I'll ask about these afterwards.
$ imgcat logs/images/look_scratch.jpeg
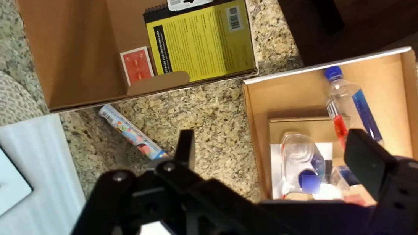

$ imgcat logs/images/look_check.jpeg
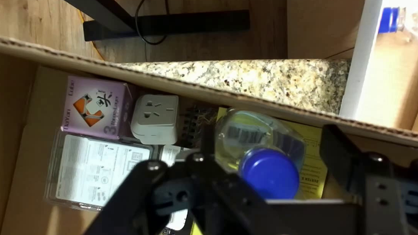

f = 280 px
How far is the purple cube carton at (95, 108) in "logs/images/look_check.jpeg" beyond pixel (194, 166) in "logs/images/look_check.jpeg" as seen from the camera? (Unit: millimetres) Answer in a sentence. The difference in camera distance, the purple cube carton at (95, 108) in "logs/images/look_check.jpeg" minus pixel (194, 166) in "logs/images/look_check.jpeg", is 188 millimetres.
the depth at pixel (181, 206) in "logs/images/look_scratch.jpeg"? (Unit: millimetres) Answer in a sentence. Pixel (181, 206) in "logs/images/look_scratch.jpeg" lies at roughly 104 millimetres from the camera.
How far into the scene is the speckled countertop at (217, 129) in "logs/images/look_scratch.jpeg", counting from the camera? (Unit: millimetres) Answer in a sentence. The speckled countertop at (217, 129) in "logs/images/look_scratch.jpeg" appears at a camera distance of 646 millimetres.
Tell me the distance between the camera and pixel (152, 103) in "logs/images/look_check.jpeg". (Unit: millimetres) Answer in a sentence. The camera depth at pixel (152, 103) in "logs/images/look_check.jpeg" is 325 millimetres.
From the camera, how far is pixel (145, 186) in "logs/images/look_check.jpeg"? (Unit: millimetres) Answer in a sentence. From the look of it, pixel (145, 186) in "logs/images/look_check.jpeg" is 110 millimetres from the camera.
